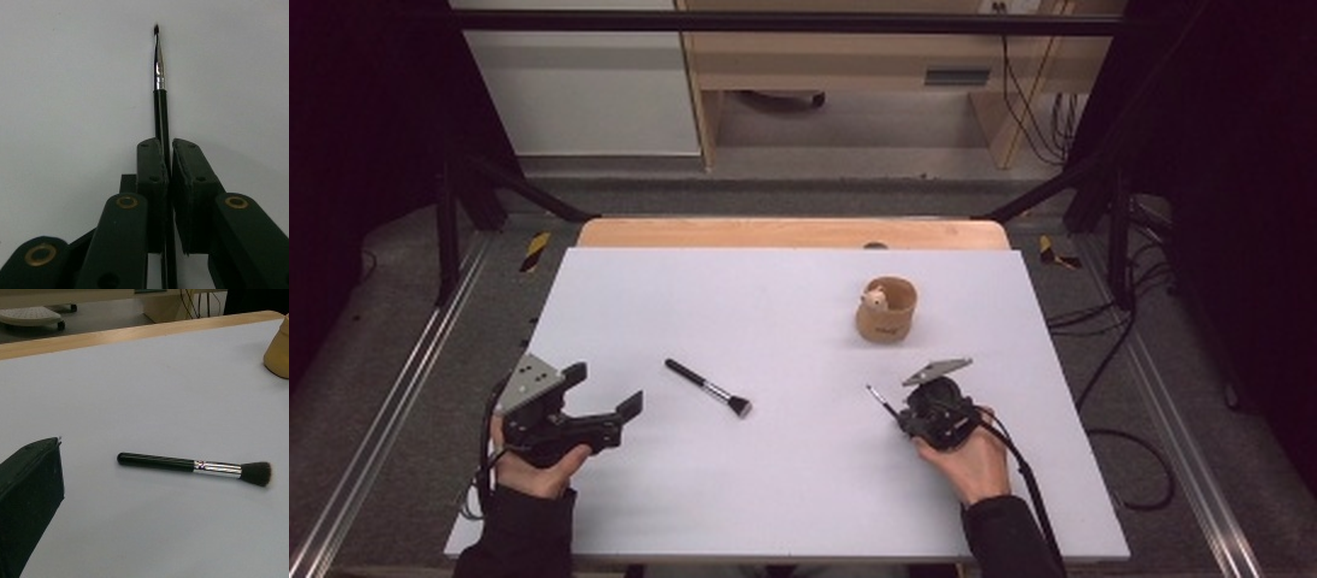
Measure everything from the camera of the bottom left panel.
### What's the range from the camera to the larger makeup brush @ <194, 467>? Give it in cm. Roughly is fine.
25

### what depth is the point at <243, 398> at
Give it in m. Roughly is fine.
0.35

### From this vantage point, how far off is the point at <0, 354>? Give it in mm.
420

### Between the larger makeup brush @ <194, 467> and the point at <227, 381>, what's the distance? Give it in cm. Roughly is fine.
19

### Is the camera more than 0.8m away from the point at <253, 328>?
No.

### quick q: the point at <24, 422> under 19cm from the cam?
No.

